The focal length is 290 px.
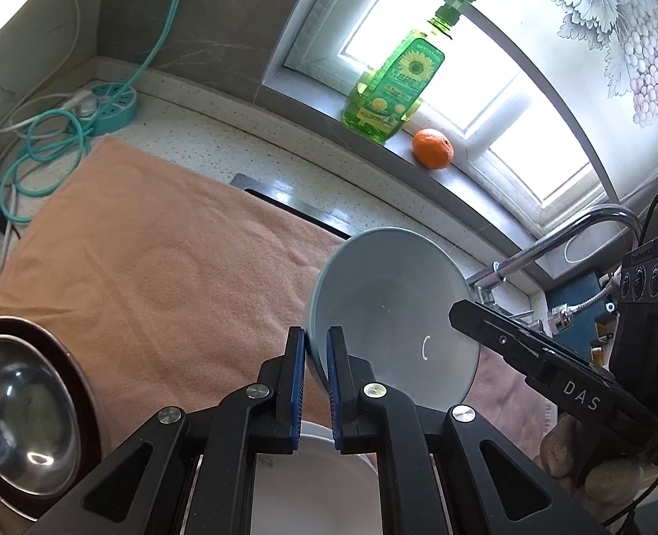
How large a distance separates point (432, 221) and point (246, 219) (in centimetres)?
35.4

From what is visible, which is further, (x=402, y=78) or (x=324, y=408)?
(x=402, y=78)

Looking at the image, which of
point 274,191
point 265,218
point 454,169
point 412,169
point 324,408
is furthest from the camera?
point 454,169

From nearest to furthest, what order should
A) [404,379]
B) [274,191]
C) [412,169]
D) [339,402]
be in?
1. [339,402]
2. [404,379]
3. [274,191]
4. [412,169]

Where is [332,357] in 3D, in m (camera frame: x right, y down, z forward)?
(0.002, 0.031, 0.097)

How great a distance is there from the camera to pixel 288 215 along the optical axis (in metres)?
0.331

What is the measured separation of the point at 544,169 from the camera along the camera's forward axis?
543 mm

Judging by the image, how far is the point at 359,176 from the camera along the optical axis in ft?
1.511

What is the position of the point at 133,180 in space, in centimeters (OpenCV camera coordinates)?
(-21.5, -9.5, 25.3)

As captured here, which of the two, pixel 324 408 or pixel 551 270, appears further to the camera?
pixel 551 270

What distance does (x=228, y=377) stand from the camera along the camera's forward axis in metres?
0.221

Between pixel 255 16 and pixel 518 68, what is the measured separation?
1.508 feet

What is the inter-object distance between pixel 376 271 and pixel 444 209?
0.398m

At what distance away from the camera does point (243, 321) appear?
25.0 cm

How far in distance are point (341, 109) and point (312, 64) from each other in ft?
0.366

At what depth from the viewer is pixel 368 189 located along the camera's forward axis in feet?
1.572

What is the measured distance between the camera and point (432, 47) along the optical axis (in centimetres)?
27.0

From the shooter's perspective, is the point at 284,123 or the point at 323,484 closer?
the point at 323,484

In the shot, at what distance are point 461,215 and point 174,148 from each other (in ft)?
1.646

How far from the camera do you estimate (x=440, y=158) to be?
42.6 cm

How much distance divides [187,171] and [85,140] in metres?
0.192

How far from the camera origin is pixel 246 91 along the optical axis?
37.1 cm

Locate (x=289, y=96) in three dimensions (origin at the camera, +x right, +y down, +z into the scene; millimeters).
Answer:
(-57, -258, 376)
